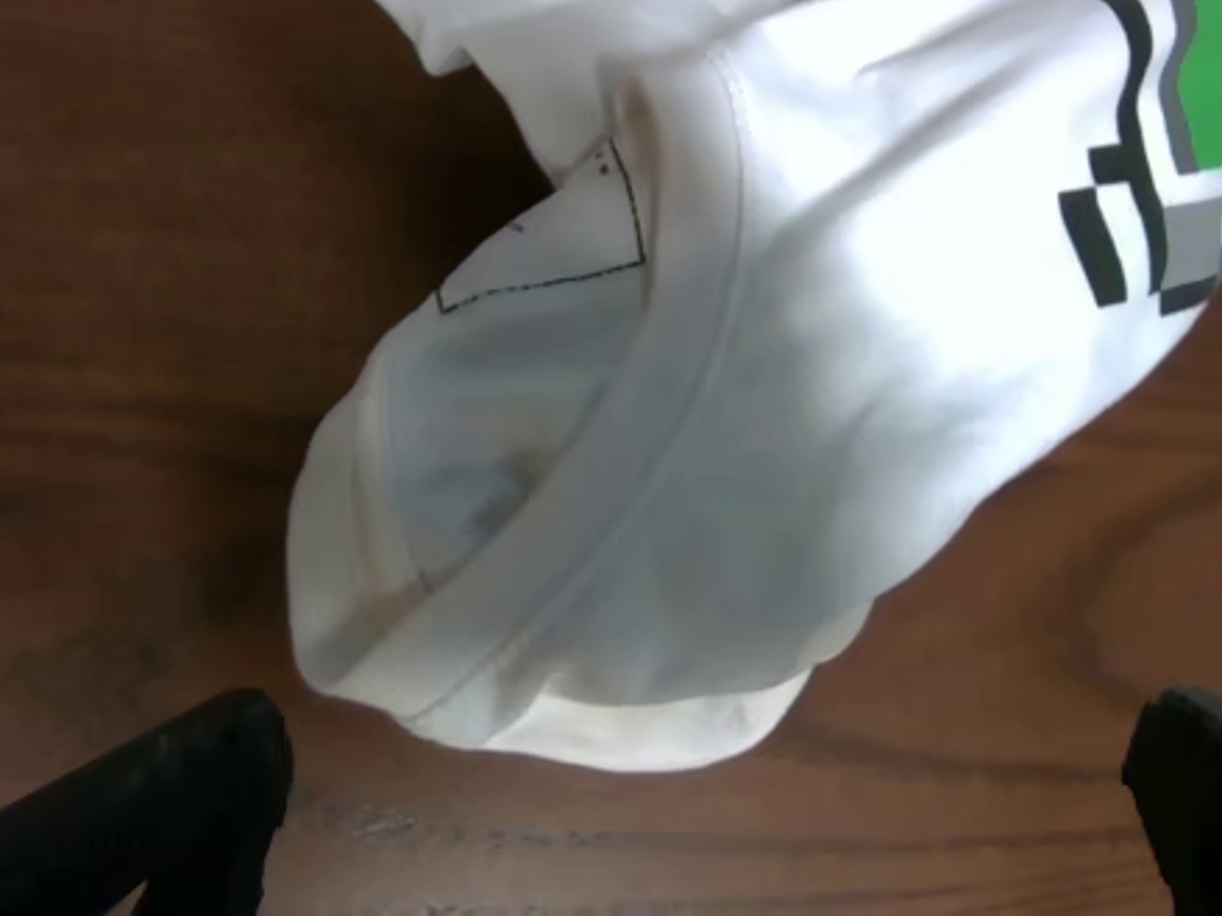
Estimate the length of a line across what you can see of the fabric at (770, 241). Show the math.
True size ~ 10.6 cm
Edges: (620, 81), (997, 482)
Size in pixels = sqrt((997 - 620)**2 + (482 - 81)**2) = 550 px
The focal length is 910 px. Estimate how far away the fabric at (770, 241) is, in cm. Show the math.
Distance from the camera = focal length * true size / size in pixels = 910 * 10.6 / 550 = 17.5 cm
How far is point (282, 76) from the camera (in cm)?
19.0
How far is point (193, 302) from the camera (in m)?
0.176
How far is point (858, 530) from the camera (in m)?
0.158
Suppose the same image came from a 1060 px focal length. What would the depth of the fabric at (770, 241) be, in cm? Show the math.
Distance from the camera = focal length * true size / size in pixels = 1060 * 10.6 / 550 = 20.4 cm
